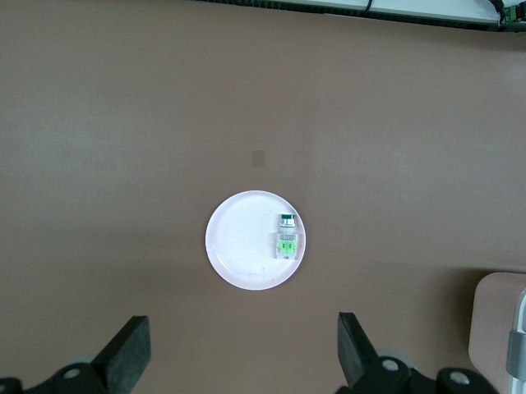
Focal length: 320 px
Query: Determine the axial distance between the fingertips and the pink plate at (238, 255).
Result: Around 433mm
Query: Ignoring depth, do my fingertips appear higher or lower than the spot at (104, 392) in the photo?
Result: Higher
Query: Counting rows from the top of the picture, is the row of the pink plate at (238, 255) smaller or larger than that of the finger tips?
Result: Smaller
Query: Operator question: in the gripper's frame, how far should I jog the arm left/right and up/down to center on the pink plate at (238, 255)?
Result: Left by 41mm, down by 80mm
